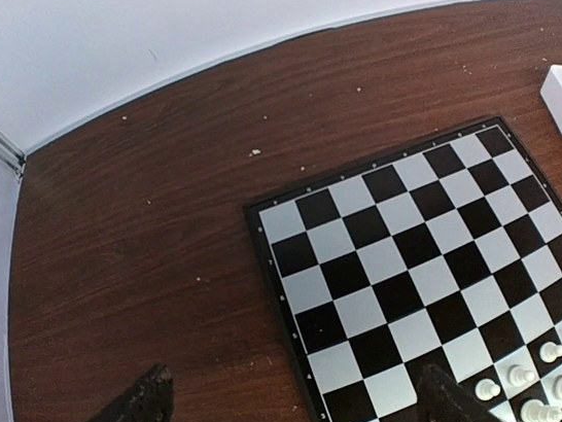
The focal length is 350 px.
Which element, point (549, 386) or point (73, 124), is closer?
point (549, 386)

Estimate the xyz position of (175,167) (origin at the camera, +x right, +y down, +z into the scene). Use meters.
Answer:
(-0.117, -0.048, 0.372)

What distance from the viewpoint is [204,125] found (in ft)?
1.292

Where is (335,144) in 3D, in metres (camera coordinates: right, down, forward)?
(0.054, -0.067, 0.343)

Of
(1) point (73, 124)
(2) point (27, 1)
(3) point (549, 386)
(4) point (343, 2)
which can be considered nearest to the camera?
(3) point (549, 386)

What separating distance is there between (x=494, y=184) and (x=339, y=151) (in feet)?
0.506

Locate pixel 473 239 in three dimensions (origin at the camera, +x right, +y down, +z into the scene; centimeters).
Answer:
(15.8, 2.4, 25.4)

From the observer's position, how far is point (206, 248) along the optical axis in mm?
317

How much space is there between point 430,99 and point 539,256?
206 mm

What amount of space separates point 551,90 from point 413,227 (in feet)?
0.832

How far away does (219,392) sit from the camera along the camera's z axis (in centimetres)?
25.4

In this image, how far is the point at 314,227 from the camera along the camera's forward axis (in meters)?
0.288

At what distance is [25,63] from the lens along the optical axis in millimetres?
361

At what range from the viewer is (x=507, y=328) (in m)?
0.215

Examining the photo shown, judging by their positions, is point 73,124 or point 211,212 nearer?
point 211,212

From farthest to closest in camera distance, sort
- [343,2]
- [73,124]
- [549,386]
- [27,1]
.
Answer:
[73,124] > [343,2] > [27,1] > [549,386]

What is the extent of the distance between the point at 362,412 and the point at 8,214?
0.514 metres

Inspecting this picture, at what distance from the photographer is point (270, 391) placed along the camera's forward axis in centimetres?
24.8

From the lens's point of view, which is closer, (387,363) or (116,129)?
(387,363)

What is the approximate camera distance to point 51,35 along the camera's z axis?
347 millimetres

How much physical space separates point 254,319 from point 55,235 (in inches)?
10.97

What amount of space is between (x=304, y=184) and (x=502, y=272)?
18.8 cm

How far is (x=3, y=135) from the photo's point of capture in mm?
436
